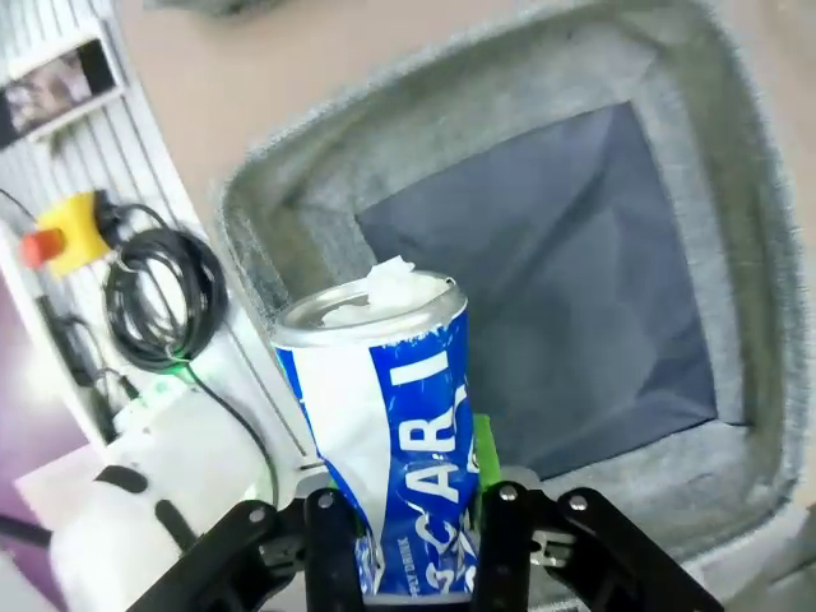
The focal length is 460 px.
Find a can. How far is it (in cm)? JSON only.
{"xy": [378, 383], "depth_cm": 9.1}
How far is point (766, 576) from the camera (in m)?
0.30
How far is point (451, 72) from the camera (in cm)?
19.0
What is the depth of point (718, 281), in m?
0.22
